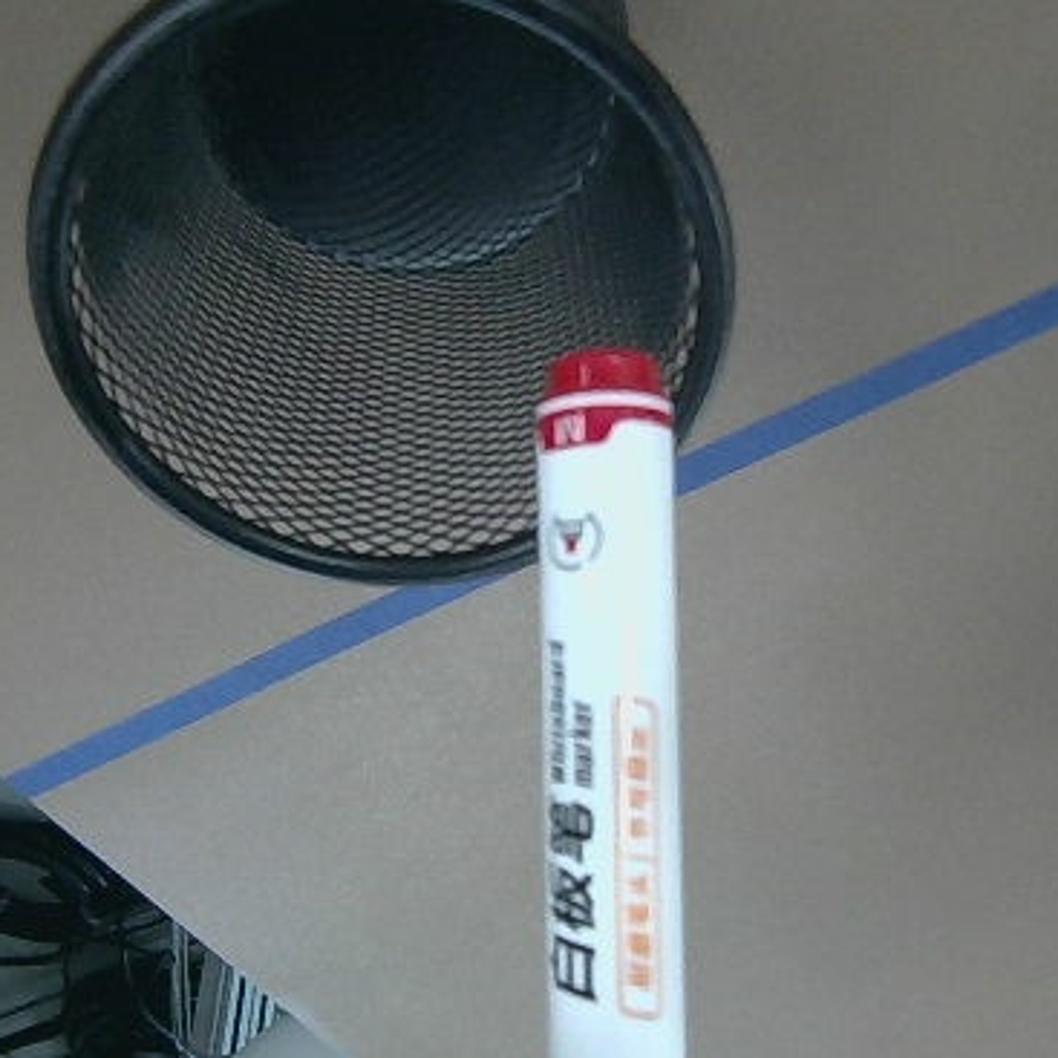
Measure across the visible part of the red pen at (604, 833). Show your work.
Physical size ≈ 1.3 cm
Edges: (549, 834), (682, 832)
Apparent size = sqrt((682 - 549)^2 + (834 - 832)^2) = 133 px
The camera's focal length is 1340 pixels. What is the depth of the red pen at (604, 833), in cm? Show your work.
Depth = focal length * physical size / apparent size = 1340 * 1.3 / 133 = 13.1 cm
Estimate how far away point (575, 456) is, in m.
0.13
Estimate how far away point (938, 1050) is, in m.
0.50
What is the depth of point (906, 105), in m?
0.27
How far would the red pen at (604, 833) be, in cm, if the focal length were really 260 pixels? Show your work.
Depth = focal length * physical size / apparent size = 260 * 1.3 / 133 = 2.5 cm
